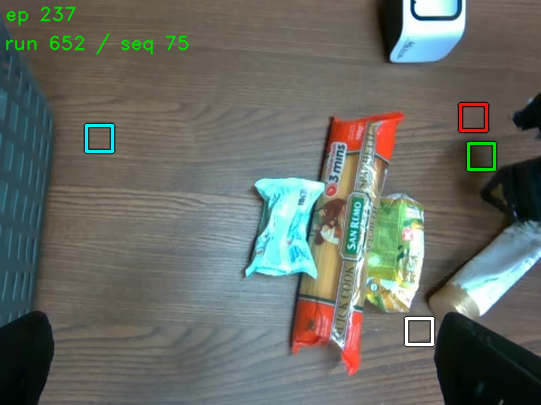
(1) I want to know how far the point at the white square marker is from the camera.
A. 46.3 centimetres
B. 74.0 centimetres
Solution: A
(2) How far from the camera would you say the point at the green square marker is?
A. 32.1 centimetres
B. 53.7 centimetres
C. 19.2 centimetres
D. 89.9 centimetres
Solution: B
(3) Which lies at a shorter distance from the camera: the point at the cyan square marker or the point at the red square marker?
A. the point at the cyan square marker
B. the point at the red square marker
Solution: A
